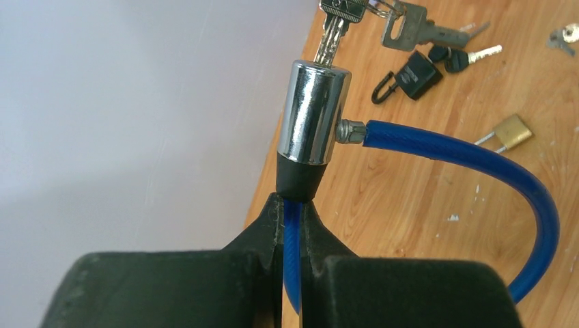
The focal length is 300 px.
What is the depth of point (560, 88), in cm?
29.0
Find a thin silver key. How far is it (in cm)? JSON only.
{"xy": [556, 42], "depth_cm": 30.2}
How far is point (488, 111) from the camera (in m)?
0.34
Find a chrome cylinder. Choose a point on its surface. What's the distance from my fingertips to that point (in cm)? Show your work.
Where the fingertips would meet: at (293, 203), depth ≈ 14.9 cm
Chrome cylinder: at (318, 87), depth ≈ 11.4 cm
Ahead = object depth − fingertip depth = 11.4 − 14.9 = -3.5 cm
Right of the fingertips ≈ 1.0 cm
Down from the fingertips ≈ -4.9 cm
Straight-line distance = √(ahead² + right² + down²) = √((-3.5)² + 1.0² + (-4.9)²) = 6.1 cm
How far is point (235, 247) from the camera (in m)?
0.08
